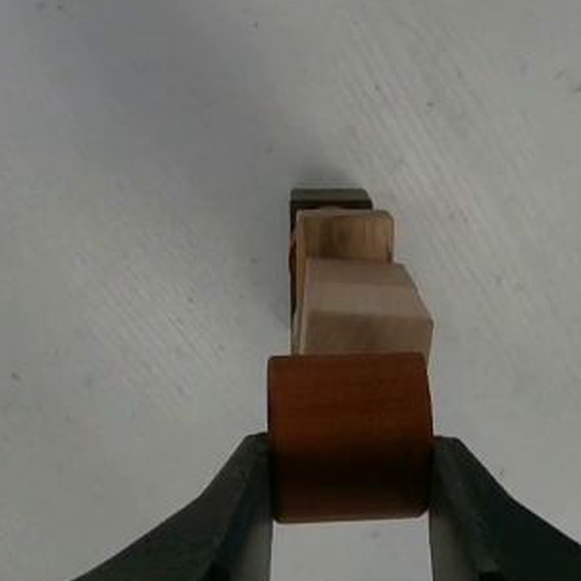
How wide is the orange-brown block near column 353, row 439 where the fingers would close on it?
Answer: Around 3.0 centimetres.
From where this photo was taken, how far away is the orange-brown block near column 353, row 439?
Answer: Around 14.0 centimetres.
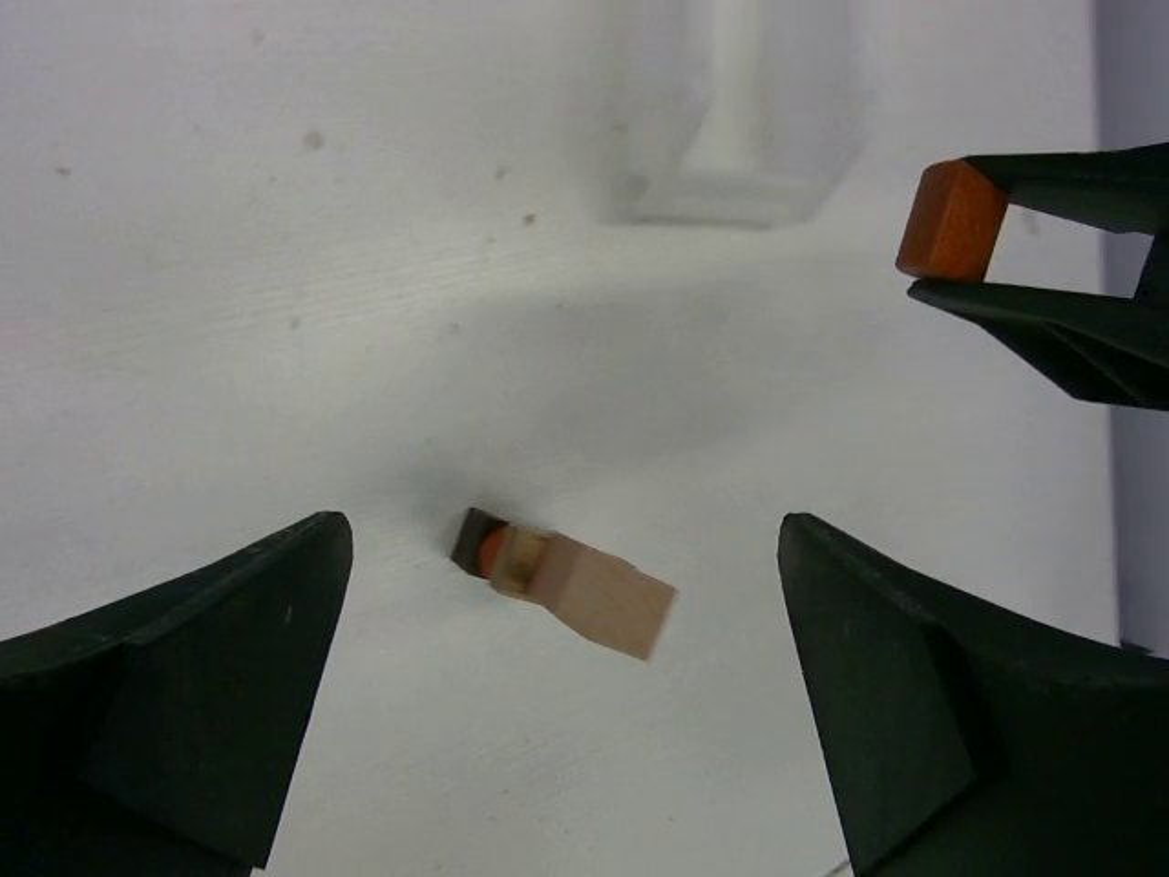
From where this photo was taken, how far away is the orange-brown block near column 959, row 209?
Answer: Around 21.6 centimetres.
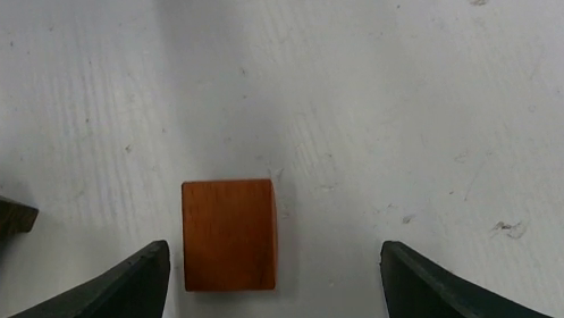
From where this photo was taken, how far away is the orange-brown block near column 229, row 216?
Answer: Around 14.3 centimetres.
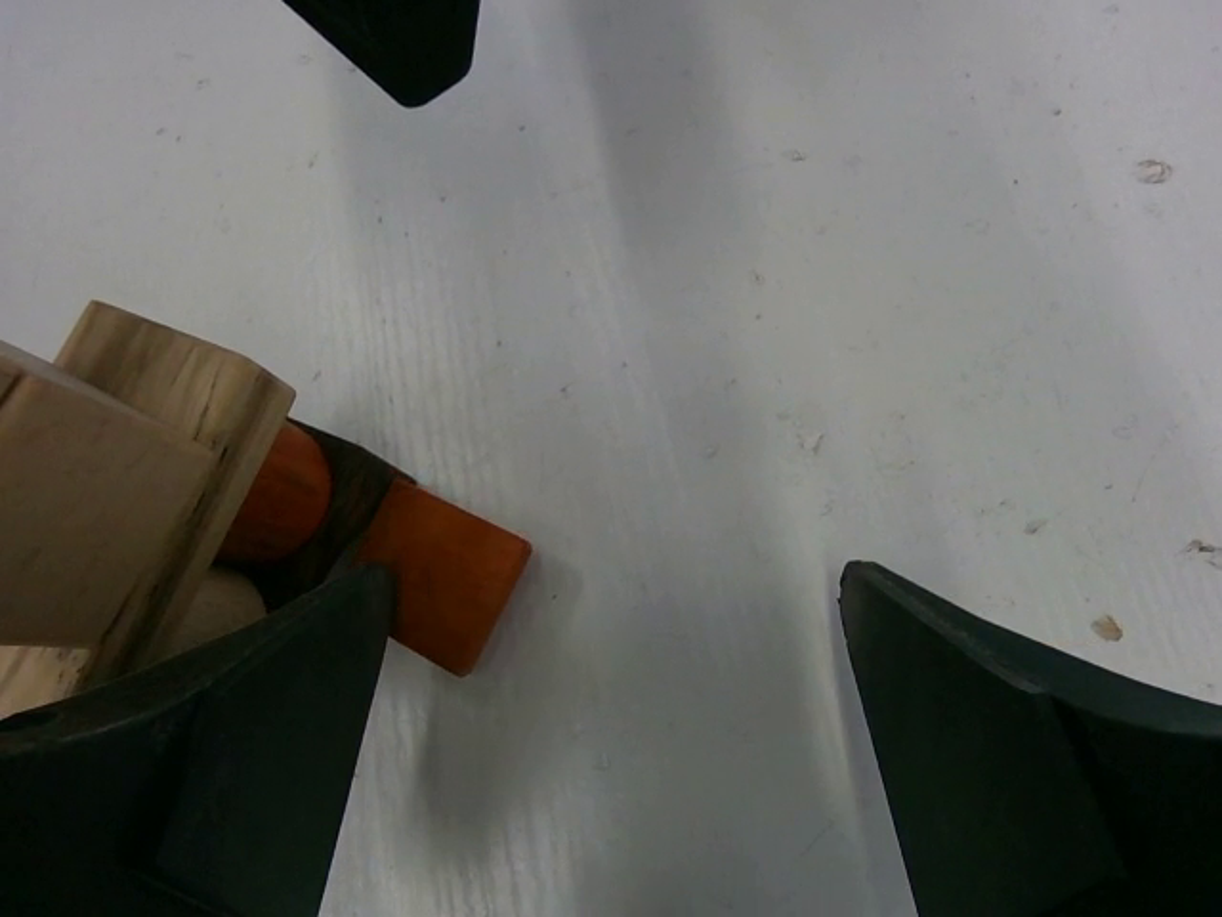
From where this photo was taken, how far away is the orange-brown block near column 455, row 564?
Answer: Around 15.5 centimetres.
